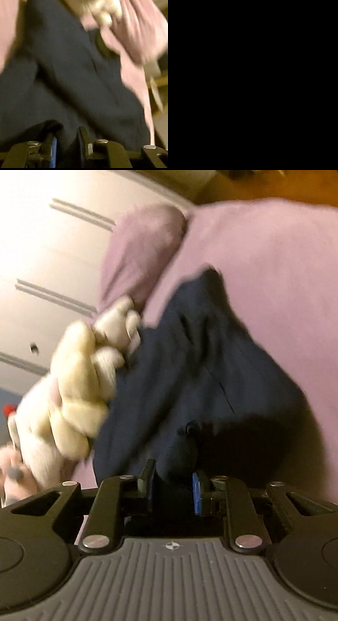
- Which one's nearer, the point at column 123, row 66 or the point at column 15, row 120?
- The point at column 15, row 120
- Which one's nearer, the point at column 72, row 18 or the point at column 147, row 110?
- The point at column 72, row 18
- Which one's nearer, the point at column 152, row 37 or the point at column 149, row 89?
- The point at column 152, row 37
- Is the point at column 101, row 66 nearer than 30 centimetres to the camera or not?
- No
